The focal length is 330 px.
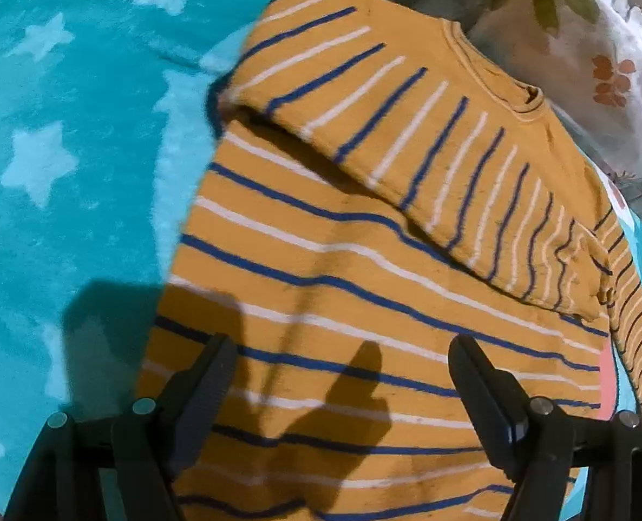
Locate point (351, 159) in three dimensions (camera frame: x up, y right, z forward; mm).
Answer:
(52, 15, 166)

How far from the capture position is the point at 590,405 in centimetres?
22.4

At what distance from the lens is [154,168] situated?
0.15 meters

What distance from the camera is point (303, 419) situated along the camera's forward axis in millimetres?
143

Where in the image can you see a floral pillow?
(614, 65)

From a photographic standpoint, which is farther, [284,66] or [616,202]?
[616,202]

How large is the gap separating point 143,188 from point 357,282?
0.12 m

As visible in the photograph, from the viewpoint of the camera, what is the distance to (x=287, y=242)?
0.17m

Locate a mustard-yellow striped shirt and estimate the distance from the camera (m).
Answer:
(348, 276), 0.161 m

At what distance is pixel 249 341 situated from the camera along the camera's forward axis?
14.9cm

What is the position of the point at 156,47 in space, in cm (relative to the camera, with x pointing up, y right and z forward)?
(13.6, -11.0, 16.5)

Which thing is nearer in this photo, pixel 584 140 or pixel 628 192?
pixel 584 140

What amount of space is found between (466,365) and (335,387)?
75 mm

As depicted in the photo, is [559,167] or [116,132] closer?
[116,132]

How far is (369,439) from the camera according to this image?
15.4 cm

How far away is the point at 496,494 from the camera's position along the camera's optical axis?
0.475ft

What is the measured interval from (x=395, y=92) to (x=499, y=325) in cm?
17.6

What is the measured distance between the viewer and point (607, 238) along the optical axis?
0.29 meters

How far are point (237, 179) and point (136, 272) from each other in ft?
0.23
